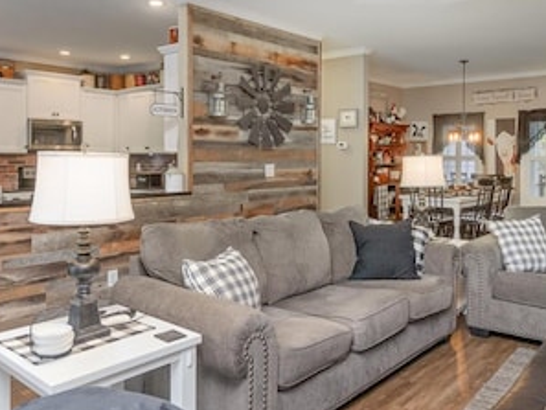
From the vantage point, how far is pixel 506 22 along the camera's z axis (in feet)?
16.5

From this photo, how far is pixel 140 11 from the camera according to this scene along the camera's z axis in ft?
15.0

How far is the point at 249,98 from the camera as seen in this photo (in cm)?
458

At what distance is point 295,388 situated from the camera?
2495 mm

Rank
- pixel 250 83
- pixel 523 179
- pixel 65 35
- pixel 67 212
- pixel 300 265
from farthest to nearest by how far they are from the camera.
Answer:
pixel 523 179 → pixel 65 35 → pixel 250 83 → pixel 300 265 → pixel 67 212

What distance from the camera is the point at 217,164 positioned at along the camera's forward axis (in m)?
4.42

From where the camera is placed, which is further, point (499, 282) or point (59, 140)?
point (59, 140)

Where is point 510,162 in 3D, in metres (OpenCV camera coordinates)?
(3.85, -0.71, 8.44)

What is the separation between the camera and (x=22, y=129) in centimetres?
637

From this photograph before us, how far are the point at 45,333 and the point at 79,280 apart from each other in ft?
0.97

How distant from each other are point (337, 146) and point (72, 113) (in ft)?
11.4

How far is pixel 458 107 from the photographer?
29.2 feet

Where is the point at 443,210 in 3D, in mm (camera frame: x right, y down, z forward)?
(2122, 45, 6504)

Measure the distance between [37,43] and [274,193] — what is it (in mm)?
3378

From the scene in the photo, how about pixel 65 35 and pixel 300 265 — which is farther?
pixel 65 35

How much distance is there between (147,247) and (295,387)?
103 centimetres

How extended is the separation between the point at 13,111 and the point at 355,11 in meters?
4.26

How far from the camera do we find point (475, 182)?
7935 millimetres

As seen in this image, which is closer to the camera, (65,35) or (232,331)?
(232,331)

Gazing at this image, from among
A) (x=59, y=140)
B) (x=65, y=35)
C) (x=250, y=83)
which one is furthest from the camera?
(x=59, y=140)

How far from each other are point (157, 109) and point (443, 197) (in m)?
3.74

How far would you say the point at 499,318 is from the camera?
3830mm

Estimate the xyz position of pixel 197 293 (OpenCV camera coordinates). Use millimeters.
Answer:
(-343, 393, 2450)
